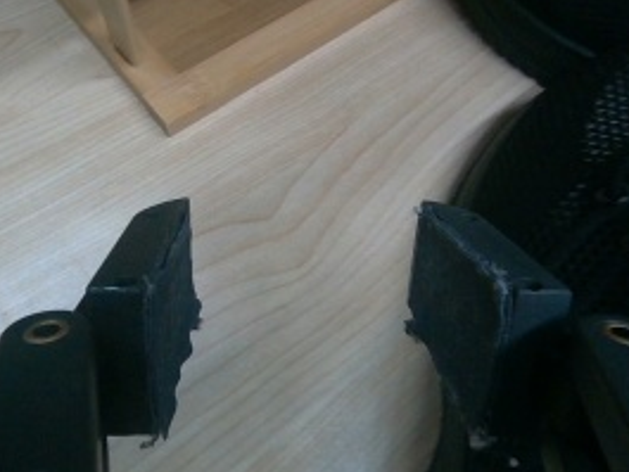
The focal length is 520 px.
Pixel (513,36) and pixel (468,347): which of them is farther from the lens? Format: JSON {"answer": "pixel (513,36)"}
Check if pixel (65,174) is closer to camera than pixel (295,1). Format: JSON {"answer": true}
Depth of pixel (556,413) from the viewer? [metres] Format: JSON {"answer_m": 0.078}
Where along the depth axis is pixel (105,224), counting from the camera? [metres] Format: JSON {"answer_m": 0.210}
